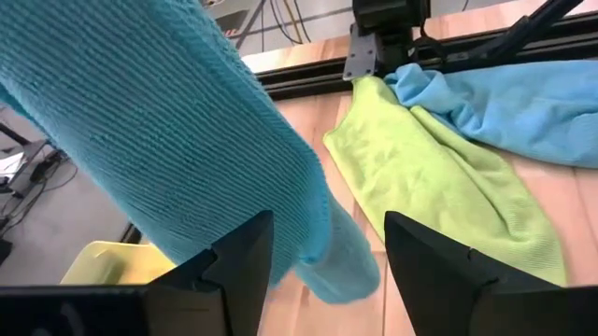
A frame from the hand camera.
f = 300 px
* **the surface at column 524, row 266 distance to camera:** 10.3 inches
* **nearer item, the surface at column 553, row 148 vs the surface at column 448, row 118:** The surface at column 553, row 148
* **distance from the surface at column 520, row 203 to the surface at column 524, row 266:** 2.5 inches
